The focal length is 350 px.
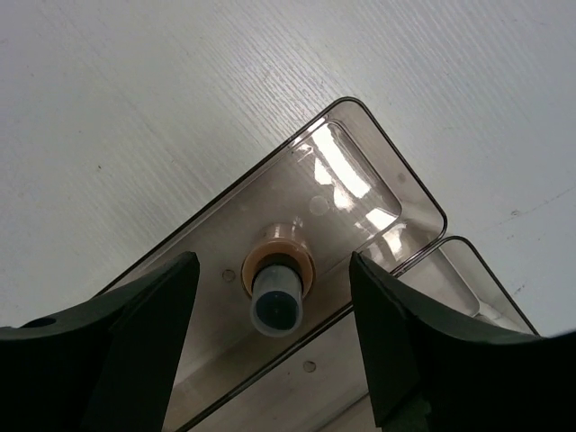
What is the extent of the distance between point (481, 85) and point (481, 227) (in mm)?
85

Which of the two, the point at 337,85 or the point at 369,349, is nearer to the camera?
the point at 369,349

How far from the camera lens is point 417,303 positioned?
0.300 ft

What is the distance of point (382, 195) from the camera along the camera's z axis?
0.216m

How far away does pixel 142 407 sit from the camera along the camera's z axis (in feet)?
0.313

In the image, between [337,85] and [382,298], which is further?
[337,85]

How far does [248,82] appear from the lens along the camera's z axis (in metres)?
0.207

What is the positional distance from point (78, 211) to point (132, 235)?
0.037 m

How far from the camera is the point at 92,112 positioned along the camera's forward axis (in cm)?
21.1

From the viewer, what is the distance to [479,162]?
0.213 m

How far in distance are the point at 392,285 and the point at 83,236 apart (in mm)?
198

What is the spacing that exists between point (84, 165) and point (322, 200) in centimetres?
14.8

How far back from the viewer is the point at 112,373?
0.079 metres

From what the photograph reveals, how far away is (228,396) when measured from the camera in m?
0.178

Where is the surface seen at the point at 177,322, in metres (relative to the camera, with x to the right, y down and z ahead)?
(-0.039, 0.036, 0.124)

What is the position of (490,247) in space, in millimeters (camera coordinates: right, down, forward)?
(127, 17, 221)

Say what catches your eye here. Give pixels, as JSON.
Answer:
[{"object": "clear box", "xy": [346, 175]}]
